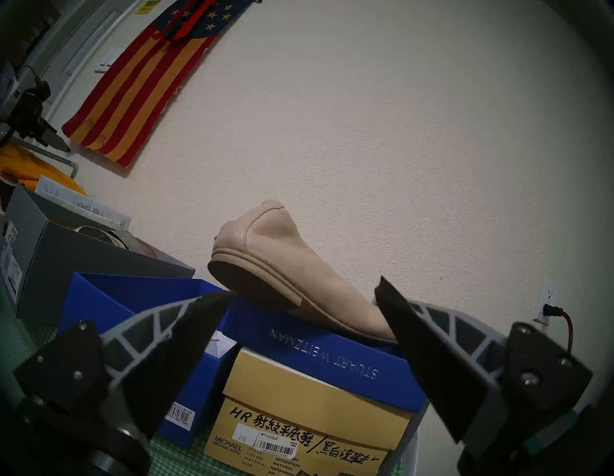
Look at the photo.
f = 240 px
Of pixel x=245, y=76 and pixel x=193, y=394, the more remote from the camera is pixel x=245, y=76.
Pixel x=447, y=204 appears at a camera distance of 52.2 cm.
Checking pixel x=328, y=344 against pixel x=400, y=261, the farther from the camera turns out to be pixel x=400, y=261.
